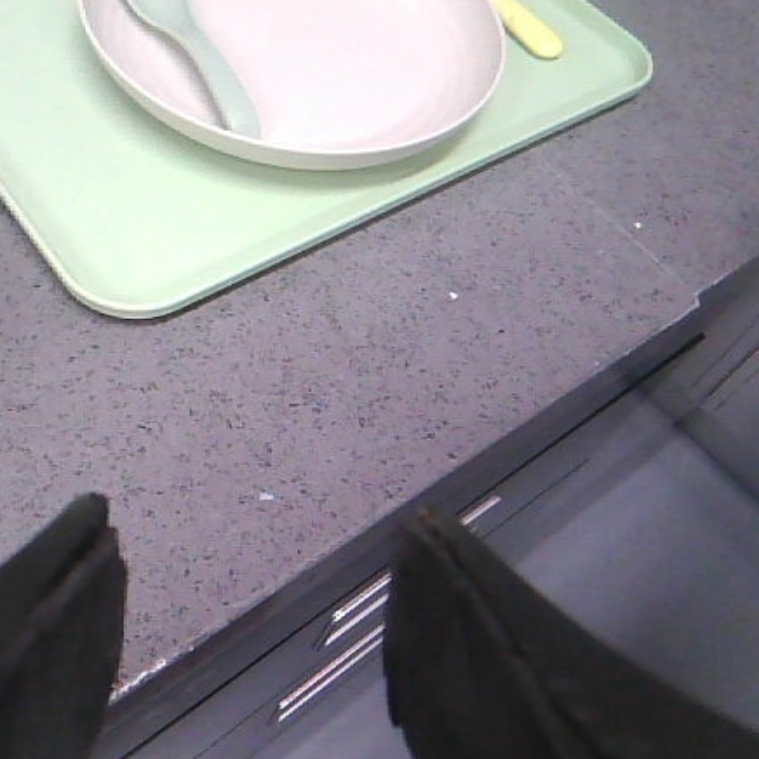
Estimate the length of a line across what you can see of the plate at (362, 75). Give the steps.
True span ~ 19.4 cm
Opposite edges: (112, 76), (500, 76)
Span in pixels = 500 - 112 = 388 px
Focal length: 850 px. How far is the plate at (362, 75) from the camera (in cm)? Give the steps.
Distance = focal length * true span / span in pixels = 850 * 19.4 / 388 = 42.5 cm
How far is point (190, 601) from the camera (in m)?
0.294
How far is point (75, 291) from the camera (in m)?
0.348
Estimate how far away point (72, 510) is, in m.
0.110
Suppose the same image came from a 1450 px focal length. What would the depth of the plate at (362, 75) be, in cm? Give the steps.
Distance = focal length * true span / span in pixels = 1450 * 19.4 / 388 = 72.5 cm
